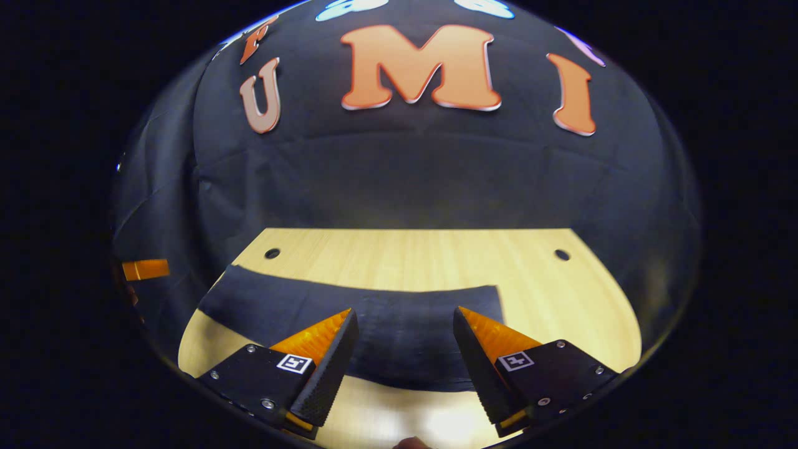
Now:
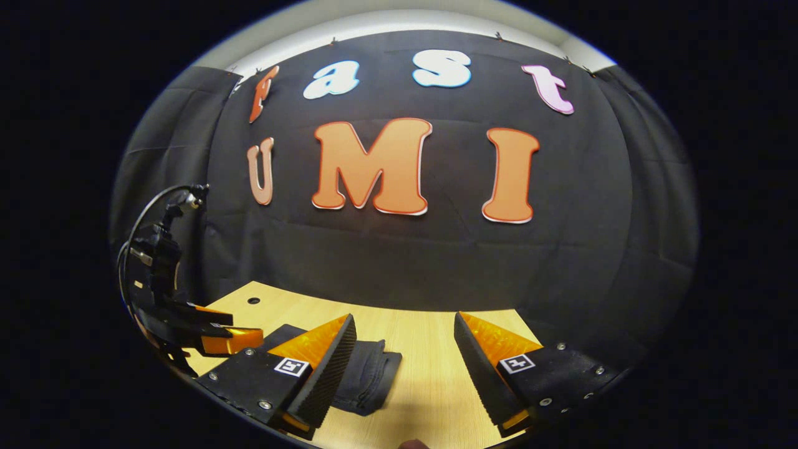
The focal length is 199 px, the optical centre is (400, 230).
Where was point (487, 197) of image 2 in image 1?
[557, 105]
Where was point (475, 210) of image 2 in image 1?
[548, 114]
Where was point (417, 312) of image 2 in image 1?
[480, 232]
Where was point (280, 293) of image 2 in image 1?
[303, 235]
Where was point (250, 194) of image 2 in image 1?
[248, 127]
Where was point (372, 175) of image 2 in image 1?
[429, 68]
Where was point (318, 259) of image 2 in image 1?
[353, 178]
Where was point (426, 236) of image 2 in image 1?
[497, 135]
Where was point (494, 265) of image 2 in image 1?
[560, 177]
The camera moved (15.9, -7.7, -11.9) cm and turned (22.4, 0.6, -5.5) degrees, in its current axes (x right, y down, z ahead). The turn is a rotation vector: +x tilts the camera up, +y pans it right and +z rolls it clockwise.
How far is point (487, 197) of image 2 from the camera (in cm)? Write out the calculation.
Match in image 1: (557, 105)
Lens distortion: too large to triangulate
Depth by eye: about 48.6 cm
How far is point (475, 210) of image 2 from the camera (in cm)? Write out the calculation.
Match in image 1: (548, 114)
Lens distortion: too large to triangulate
Depth by eye: about 50.0 cm
